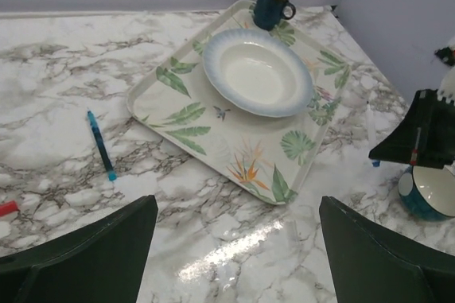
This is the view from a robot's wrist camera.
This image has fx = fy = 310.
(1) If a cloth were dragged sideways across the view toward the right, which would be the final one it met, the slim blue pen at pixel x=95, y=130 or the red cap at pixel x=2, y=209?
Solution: The slim blue pen.
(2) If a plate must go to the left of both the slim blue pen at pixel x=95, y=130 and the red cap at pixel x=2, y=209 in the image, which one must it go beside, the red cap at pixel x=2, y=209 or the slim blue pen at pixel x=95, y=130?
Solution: The red cap.
